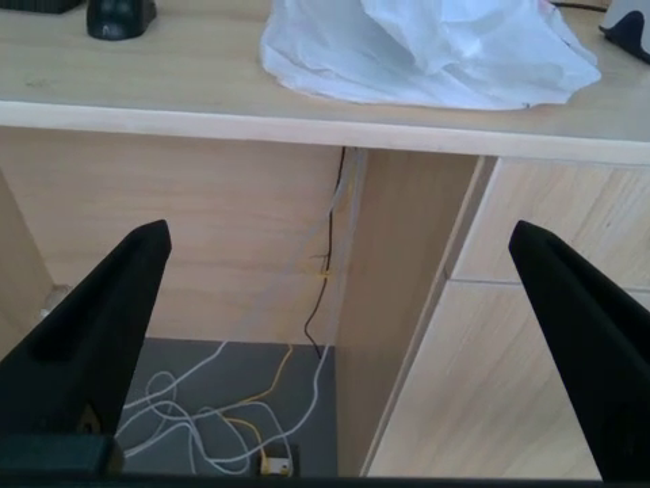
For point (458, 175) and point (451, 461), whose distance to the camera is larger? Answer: Point (451, 461).
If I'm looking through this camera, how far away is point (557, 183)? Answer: 35.9 centimeters.
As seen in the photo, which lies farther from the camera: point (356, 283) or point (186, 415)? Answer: Point (186, 415).
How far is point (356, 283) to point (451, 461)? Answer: 37.1 centimeters.
